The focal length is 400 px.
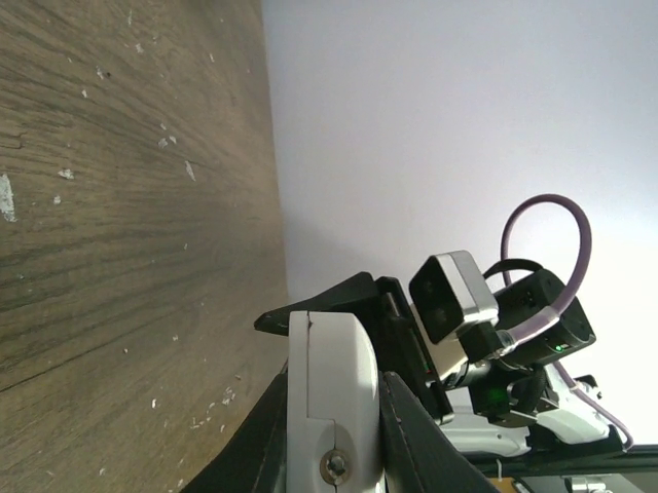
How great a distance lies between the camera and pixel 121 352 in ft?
0.776

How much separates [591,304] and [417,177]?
1.420 ft

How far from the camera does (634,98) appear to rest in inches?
30.29

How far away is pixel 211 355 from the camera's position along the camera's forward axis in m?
0.375

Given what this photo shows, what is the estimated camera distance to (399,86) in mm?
783

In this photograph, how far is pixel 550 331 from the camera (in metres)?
0.262

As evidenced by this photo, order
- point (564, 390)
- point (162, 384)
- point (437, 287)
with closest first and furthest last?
point (437, 287) → point (162, 384) → point (564, 390)

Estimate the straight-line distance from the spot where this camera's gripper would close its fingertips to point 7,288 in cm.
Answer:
15.2

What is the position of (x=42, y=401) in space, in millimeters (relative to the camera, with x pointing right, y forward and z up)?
(-129, 176, -67)

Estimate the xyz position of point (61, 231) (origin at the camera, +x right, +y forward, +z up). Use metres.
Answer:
(-0.134, 0.196, 0.009)

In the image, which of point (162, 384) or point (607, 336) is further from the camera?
point (607, 336)

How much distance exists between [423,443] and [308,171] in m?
0.760

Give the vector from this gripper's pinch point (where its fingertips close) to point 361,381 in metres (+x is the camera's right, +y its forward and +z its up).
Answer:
(0.004, -0.026, 0.012)

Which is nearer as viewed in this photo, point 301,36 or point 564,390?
point 564,390

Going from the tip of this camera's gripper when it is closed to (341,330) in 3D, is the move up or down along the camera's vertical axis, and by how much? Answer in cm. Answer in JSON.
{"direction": "up", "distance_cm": 2.0}

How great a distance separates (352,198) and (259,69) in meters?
0.289

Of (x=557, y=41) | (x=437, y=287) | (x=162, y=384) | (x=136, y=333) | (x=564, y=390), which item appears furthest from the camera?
(x=557, y=41)

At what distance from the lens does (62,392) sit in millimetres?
187

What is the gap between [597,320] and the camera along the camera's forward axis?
0.800 metres

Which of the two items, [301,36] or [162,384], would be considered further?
[301,36]

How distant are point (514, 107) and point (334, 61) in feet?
1.188

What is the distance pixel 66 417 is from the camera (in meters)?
0.189

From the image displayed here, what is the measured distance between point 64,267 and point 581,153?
872mm

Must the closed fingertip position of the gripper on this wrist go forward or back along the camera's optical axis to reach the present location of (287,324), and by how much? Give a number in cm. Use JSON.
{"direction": "forward", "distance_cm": 14.2}

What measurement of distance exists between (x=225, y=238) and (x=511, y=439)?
17.24 inches

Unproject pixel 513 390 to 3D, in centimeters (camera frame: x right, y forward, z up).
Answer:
(15.0, 33.2, -11.7)

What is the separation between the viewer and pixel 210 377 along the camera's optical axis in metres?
0.367
